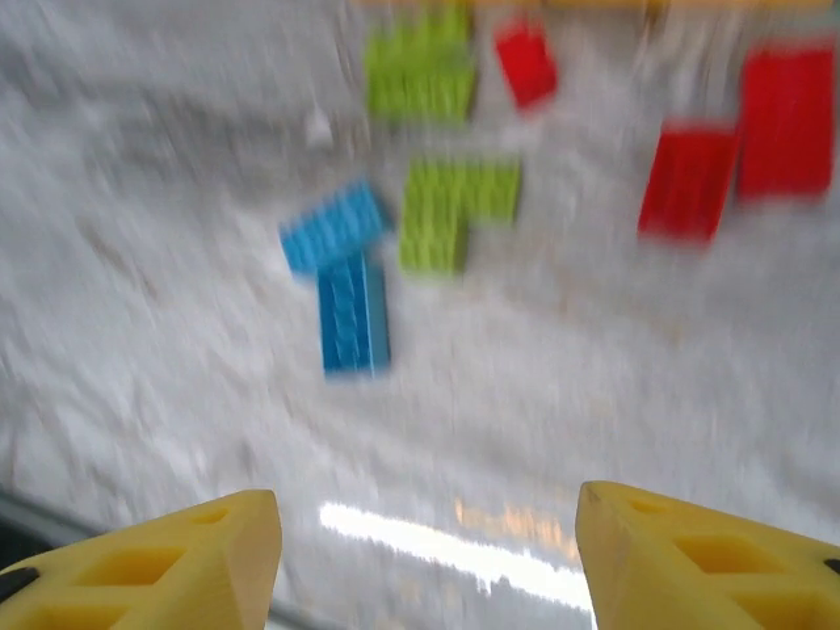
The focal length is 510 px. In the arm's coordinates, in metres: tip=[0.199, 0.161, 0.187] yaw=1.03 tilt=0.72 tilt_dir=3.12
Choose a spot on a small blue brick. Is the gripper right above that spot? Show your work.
Small blue brick: pixel (348, 219)
Where the gripper would land: (566, 440)
Gap right in the image: about -0.109 m
Gap up in the image: about 0.123 m
Image right, in the arm's axes = (cos(yaw), sin(yaw)) = (cos(1.03), sin(1.03)) = (0.515, 0.857)
Image up, in the arm's axes = (-sin(yaw), cos(yaw)) = (-0.857, 0.515)
Move = gap right * image right + gap up * image up = -0.109 * (0.515, 0.857) + 0.123 * (-0.857, 0.515) = (-0.162, -0.030) m
Target = tip + move = (0.199, 0.161) + (-0.162, -0.030) = (0.037, 0.131) m
Distance to move = sqrt((-0.162)^2 + (-0.030)^2) = 0.165 m
Lined up (within 0.02 m)? 0.165 >= 0.02, so no
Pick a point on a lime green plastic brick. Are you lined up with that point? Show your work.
Lime green plastic brick: pixel (439, 95)
Where the gripper would land: (566, 440)
Gap right in the image: about -0.055 m
Gap up in the image: about 0.189 m
Image right, in the arm's axes = (cos(yaw), sin(yaw)) = (cos(1.03), sin(1.03)) = (0.515, 0.857)
Image up, in the arm's axes = (-sin(yaw), cos(yaw)) = (-0.857, 0.515)
Move = gap right * image right + gap up * image up = -0.055 * (0.515, 0.857) + 0.189 * (-0.857, 0.515) = (-0.190, 0.050) m
Target = tip + move = (0.199, 0.161) + (-0.190, 0.050) = (0.009, 0.211) m
Distance to move = sqrt((-0.190)^2 + 0.050^2) = 0.196 m
Lined up (within 0.02 m)? 0.196 >= 0.02, so no
